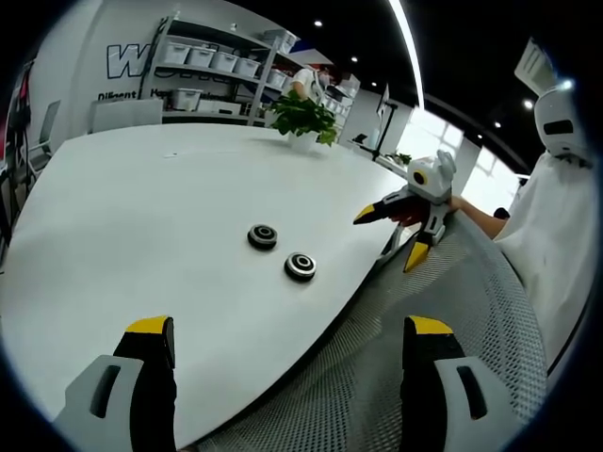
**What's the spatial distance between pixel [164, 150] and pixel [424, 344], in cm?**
They're about 73.7 cm apart.

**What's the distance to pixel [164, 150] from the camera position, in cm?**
Somewhere near 51.1 cm.

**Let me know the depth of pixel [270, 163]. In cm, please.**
Estimated at 65.4 cm.

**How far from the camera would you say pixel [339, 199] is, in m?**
Close to 0.565 m.

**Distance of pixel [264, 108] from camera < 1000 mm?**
no

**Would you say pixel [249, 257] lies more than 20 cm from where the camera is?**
yes

